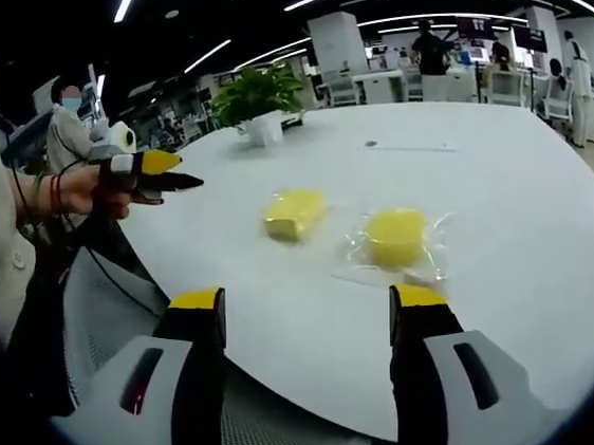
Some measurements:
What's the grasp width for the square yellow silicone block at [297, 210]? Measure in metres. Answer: about 0.10 m
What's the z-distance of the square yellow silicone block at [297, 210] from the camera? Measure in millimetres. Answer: about 356 mm
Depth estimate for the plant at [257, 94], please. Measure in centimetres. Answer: about 75 cm
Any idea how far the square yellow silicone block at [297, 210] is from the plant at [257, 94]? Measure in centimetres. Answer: about 57 cm
